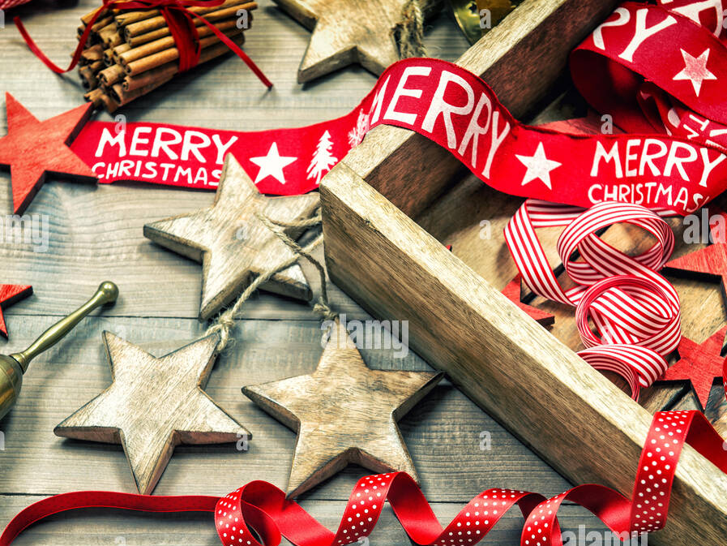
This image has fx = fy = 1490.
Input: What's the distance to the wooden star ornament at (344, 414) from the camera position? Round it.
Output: Approximately 0.63 metres
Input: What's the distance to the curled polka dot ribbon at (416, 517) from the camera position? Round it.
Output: Approximately 0.61 metres
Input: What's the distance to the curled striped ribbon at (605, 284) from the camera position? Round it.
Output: Approximately 0.63 metres
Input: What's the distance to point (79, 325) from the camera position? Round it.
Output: Approximately 0.66 metres
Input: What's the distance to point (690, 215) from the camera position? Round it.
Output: Approximately 0.66 metres
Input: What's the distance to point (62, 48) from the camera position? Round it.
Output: Approximately 0.72 metres
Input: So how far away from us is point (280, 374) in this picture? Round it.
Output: Approximately 0.65 metres
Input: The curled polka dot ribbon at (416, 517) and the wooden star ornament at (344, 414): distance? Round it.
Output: Approximately 0.05 metres
